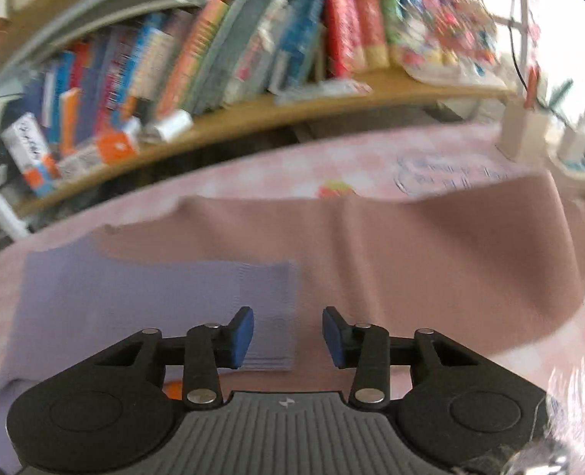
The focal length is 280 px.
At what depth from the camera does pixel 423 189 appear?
0.250 m

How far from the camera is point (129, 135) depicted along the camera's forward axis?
32.5cm

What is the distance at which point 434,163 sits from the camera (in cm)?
27.6

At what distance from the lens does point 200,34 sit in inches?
11.60

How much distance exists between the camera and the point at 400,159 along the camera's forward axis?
0.947 feet

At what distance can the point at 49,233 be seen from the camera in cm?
33.2

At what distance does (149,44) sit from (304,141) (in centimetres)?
28.6

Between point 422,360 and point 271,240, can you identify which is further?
point 271,240

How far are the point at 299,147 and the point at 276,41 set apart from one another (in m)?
0.160

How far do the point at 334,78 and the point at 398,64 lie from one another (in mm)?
141

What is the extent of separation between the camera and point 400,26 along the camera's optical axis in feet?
0.959

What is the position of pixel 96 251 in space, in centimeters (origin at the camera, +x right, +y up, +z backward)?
(-21.3, -1.4, -25.8)

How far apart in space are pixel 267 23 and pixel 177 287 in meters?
0.339

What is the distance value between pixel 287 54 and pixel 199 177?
209 millimetres

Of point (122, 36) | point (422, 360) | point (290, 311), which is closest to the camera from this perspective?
point (422, 360)

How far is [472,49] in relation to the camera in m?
0.294

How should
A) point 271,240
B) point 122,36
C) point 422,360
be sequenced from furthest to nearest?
1. point 122,36
2. point 271,240
3. point 422,360

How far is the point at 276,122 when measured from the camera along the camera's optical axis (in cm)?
34.3

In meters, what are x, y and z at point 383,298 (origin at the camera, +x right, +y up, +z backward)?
(0.059, -0.039, -0.176)

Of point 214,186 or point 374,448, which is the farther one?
point 214,186

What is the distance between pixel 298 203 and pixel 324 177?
0.189 feet

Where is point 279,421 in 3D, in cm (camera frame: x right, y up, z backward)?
(-0.2, -3.6, -4.8)
